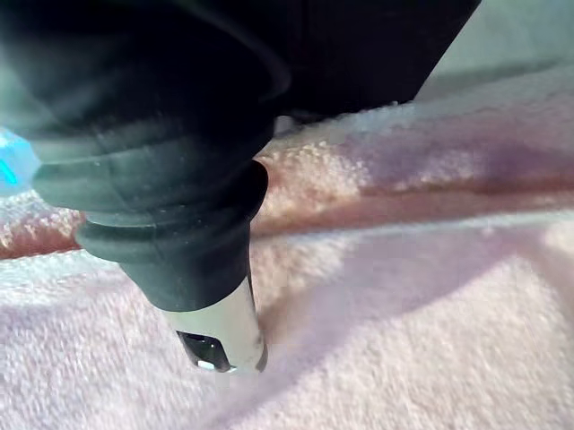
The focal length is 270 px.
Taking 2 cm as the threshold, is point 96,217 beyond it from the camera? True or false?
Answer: true
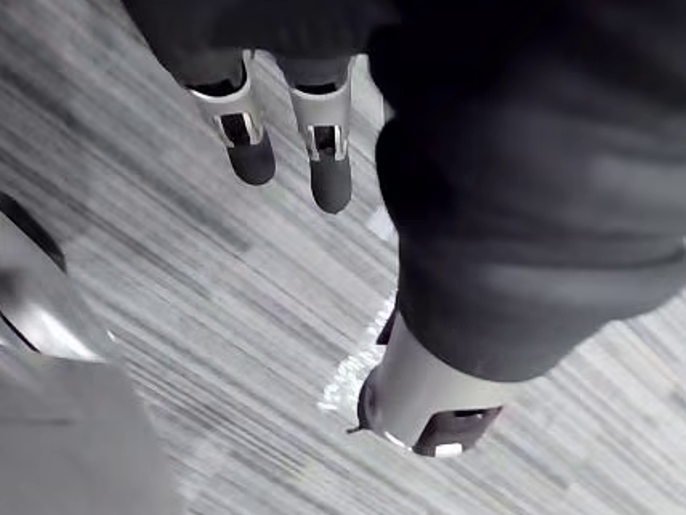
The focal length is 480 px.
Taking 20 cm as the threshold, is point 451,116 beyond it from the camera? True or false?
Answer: false
